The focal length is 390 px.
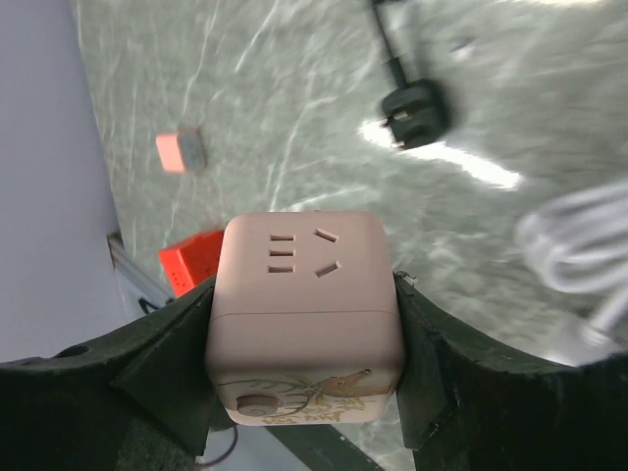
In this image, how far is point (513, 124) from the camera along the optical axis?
0.687 ft

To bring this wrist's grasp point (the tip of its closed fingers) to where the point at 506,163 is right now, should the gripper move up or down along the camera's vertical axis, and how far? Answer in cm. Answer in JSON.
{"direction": "up", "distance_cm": 5.9}

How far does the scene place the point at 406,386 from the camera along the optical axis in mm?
111

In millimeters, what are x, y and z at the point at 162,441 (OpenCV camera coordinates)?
(-36, 47, 86)

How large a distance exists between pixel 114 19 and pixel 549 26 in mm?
436

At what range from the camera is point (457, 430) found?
0.069m

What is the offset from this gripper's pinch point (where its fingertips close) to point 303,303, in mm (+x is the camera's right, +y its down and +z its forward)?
(0, 2, -37)

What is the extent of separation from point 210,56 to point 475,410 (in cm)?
36.2

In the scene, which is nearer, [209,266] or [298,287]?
[298,287]

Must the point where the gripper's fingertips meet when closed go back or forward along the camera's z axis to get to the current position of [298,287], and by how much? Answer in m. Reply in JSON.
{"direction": "back", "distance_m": 0.033}

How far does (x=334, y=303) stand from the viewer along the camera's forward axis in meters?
0.113

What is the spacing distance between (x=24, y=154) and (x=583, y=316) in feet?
2.208

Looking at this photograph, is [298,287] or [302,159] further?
[302,159]

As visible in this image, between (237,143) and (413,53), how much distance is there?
0.632 ft

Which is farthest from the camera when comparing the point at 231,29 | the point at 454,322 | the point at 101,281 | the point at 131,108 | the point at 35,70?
the point at 101,281

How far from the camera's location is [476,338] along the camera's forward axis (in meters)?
0.085

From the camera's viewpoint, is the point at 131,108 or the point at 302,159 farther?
the point at 131,108

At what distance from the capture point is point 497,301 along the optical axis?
25.6cm

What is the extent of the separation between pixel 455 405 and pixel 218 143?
0.361 meters

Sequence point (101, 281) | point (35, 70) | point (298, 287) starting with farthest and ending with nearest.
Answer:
point (101, 281)
point (35, 70)
point (298, 287)

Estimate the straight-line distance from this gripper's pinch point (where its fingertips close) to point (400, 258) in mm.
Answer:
159

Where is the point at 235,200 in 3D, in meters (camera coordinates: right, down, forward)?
(-0.091, -0.035, 0.405)

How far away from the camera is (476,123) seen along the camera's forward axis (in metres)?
0.221

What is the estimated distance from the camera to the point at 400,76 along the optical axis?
0.757 ft

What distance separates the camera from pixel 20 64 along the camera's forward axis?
49.1 centimetres

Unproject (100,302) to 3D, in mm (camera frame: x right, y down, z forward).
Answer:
(-432, 135, 749)

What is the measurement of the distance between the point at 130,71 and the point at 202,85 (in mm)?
135
